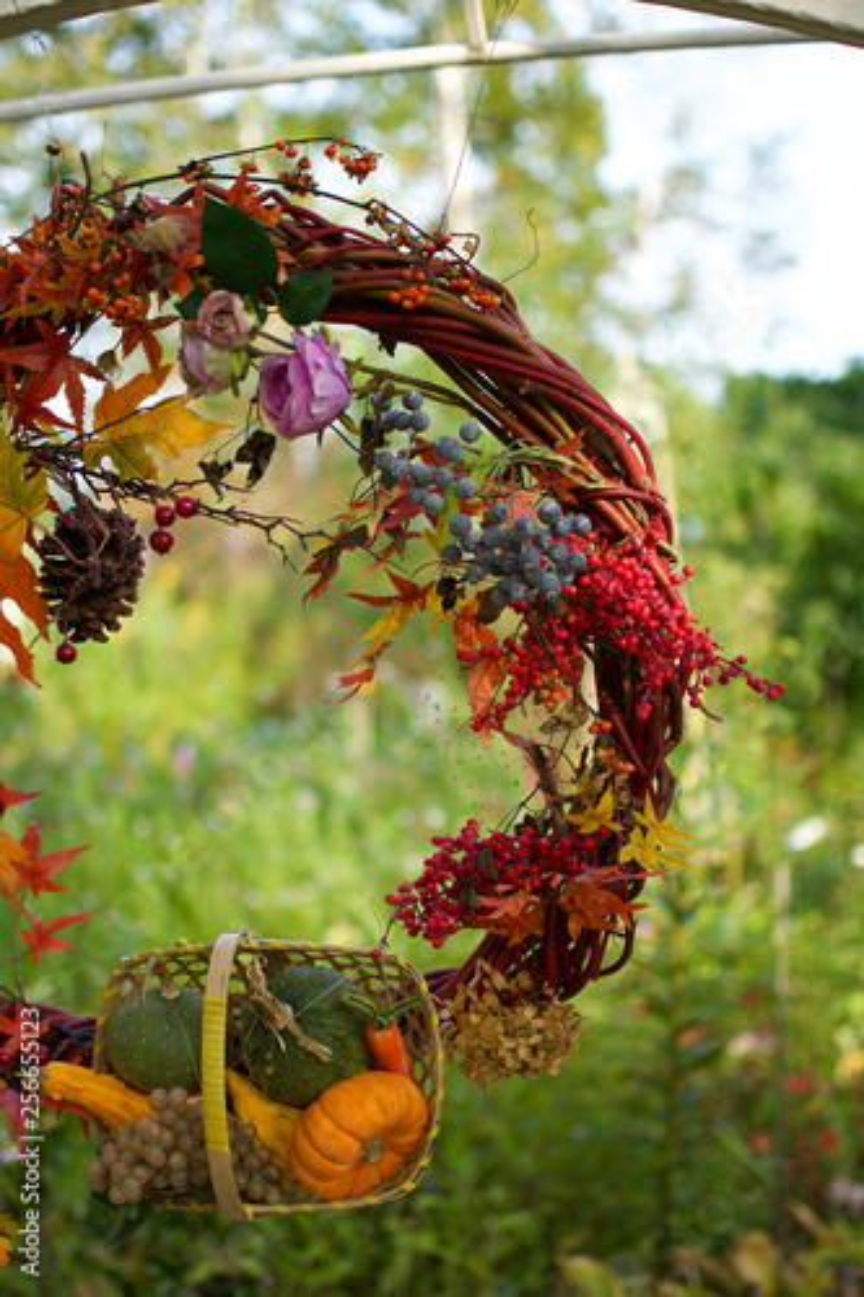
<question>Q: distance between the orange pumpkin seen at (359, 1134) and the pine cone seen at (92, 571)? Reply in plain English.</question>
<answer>A straight line from the orange pumpkin seen at (359, 1134) to the pine cone seen at (92, 571) would be 34.9cm long.</answer>
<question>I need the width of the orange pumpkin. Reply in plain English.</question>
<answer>To grasp the orange pumpkin, the gripper must open about 8.5cm.</answer>
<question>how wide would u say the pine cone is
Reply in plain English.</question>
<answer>The span of the pine cone from edge to edge is 5.6cm.</answer>
